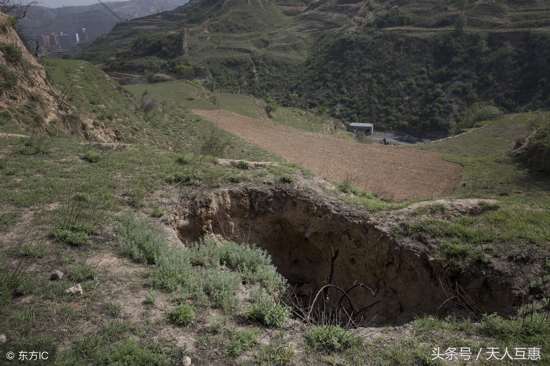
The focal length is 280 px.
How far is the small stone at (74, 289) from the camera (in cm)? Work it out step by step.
Opposite edges: (65, 292), (80, 285)
Actual size ≈ 19.9 cm
Apparent size = √((80 - 65)² + (292 - 285)²) = 17 px
Distance = focal length · actual size / apparent size = 280 · 19.9 / 17 = 327.8 cm
